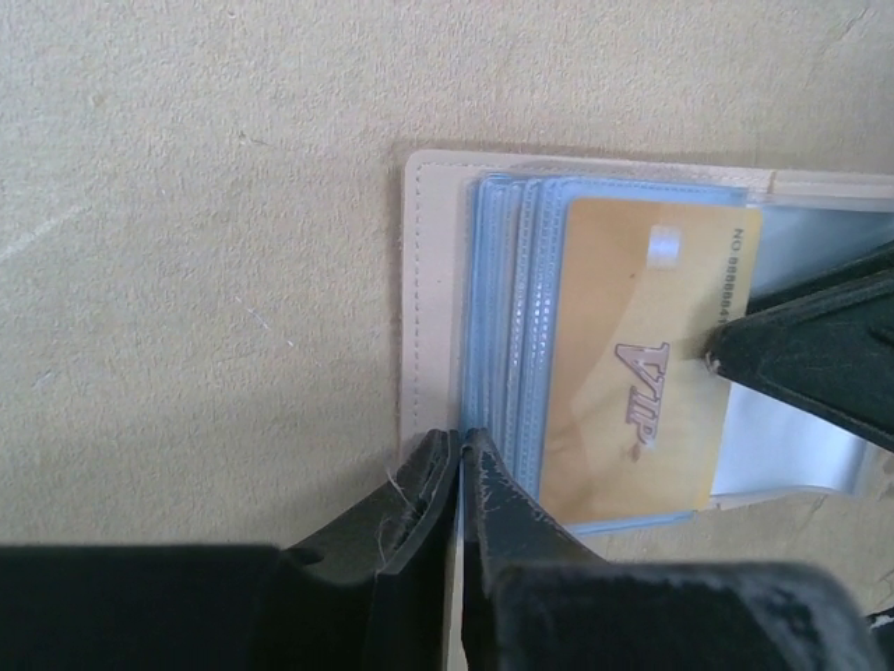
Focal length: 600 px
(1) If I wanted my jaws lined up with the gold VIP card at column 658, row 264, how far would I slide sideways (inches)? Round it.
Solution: right 2 in
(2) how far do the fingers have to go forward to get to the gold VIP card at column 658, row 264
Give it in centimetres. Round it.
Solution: around 3 cm
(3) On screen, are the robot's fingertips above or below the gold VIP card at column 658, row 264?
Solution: below
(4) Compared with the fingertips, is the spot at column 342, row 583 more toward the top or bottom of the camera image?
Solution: bottom
